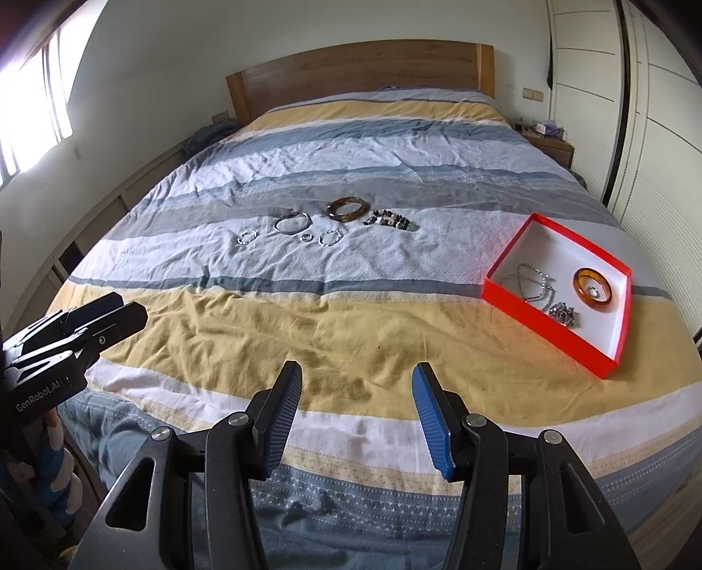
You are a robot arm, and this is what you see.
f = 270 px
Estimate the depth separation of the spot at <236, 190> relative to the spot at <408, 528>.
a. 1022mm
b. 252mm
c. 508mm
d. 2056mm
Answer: c
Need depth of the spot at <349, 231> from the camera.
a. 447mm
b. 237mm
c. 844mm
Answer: a
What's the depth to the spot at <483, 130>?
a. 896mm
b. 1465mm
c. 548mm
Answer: a
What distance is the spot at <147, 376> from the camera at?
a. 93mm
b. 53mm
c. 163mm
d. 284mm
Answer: d
